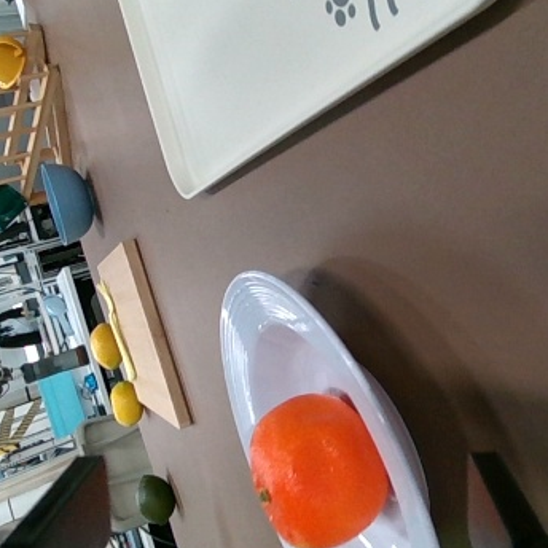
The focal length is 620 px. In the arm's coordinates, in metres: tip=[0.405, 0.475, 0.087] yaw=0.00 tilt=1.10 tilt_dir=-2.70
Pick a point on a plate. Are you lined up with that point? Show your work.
Plate: pixel (282, 354)
Spot straight below the gripper: (529, 353)
Offset right in the image ~ -0.148 m
Offset up in the image ~ -0.098 m
Image right, in the arm's axes = (cos(yaw), sin(yaw)) = (cos(0.00), sin(0.00)) = (1.000, 0.000)
Image up, in the arm's axes = (-sin(yaw), cos(yaw)) = (0.000, 1.000)
Move = offset right * image right + offset up * image up = -0.148 * (1.000, 0.000) + (-0.098) * (0.000, 1.000) = (-0.148, -0.098) m
Target = tip + move = (0.405, 0.475) + (-0.148, -0.098) = (0.257, 0.377) m
Length of the move = sqrt((-0.148)**2 + (-0.098)**2) = 0.178 m
Lined up (within 0.02 m)? 0.178 >= 0.02, so no
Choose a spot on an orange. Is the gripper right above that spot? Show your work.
Orange: pixel (320, 481)
Spot straight below the gripper: (529, 353)
Offset right in the image ~ -0.065 m
Offset up in the image ~ -0.105 m
Image right, in the arm's axes = (cos(yaw), sin(yaw)) = (cos(0.00), sin(0.00)) = (1.000, 0.000)
Image up, in the arm's axes = (-sin(yaw), cos(yaw)) = (0.000, 1.000)
Move = offset right * image right + offset up * image up = -0.065 * (1.000, 0.000) + (-0.105) * (0.000, 1.000) = (-0.065, -0.105) m
Target = tip + move = (0.405, 0.475) + (-0.065, -0.105) = (0.340, 0.370) m
Length of the move = sqrt((-0.065)**2 + (-0.105)**2) = 0.123 m
Lined up (within 0.02 m)? 0.123 >= 0.02, so no
